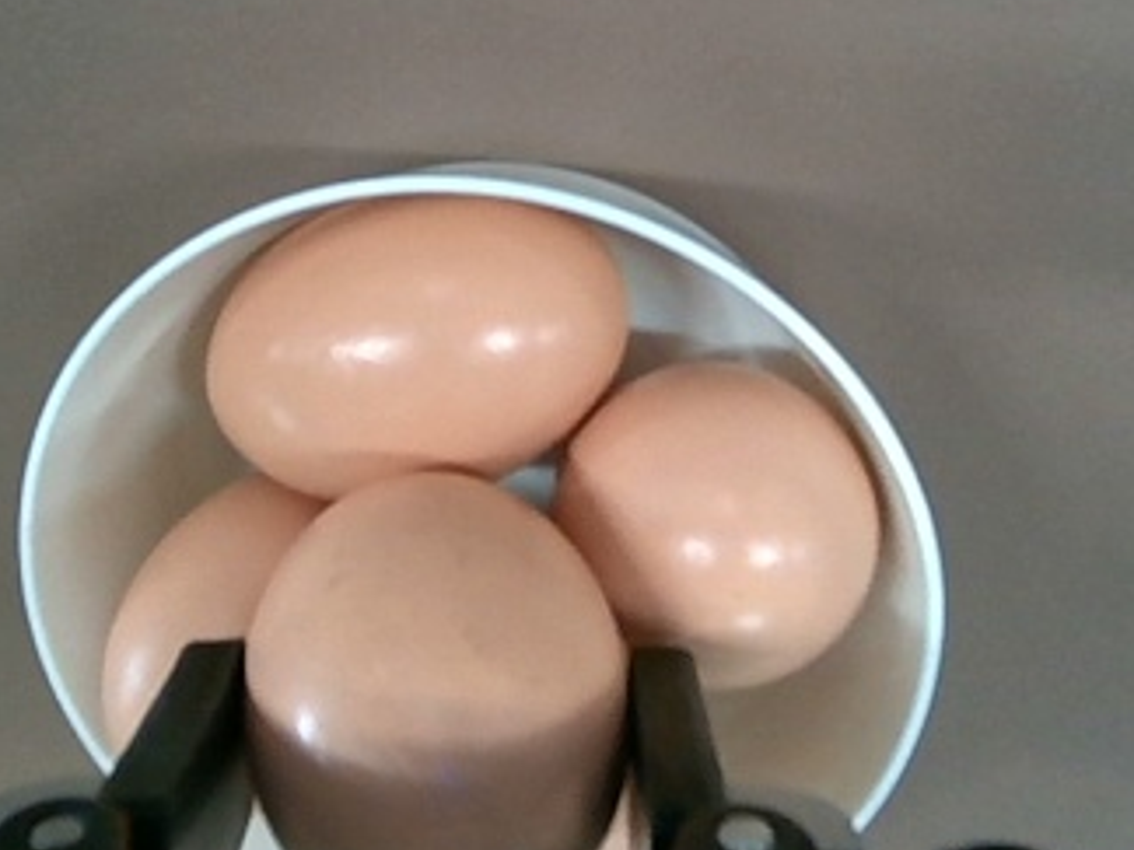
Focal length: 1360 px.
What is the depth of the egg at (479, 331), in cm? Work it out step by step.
Physical span: about 5.7 cm
Edges: (207, 366), (628, 313)
Span in the image = sqrt((628 - 207)^2 + (366 - 313)^2) = 424 px
Depth = focal length * physical span / span in the image = 1360 * 5.7 / 424 = 18.3 cm
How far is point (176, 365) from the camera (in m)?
0.195
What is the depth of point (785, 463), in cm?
17.6
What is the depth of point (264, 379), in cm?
17.9
